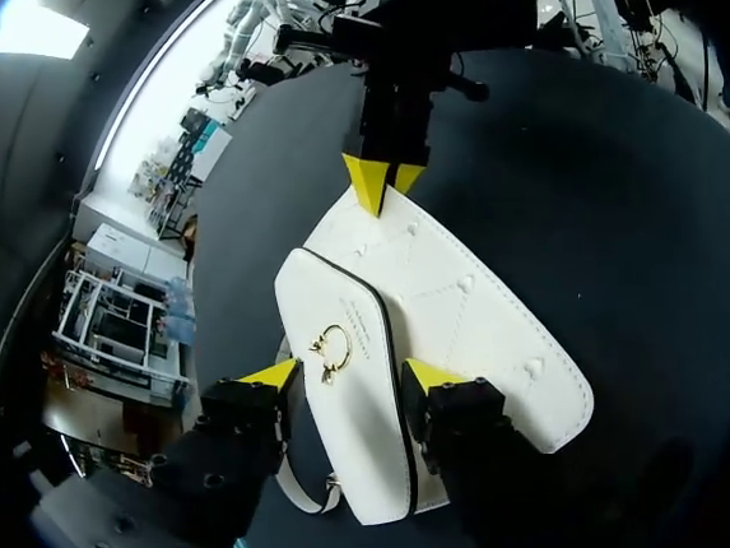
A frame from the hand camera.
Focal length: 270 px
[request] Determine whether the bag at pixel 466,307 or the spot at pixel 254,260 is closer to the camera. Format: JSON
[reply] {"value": "bag at pixel 466,307"}
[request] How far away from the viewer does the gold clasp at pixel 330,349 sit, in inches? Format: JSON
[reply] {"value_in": 6.0}
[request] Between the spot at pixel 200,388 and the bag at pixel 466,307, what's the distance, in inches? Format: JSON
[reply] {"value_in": 19.5}
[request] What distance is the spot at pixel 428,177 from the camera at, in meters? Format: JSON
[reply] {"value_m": 0.221}
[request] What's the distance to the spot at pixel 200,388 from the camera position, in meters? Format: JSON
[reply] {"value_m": 0.403}
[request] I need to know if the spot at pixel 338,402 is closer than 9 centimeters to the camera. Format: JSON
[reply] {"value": false}
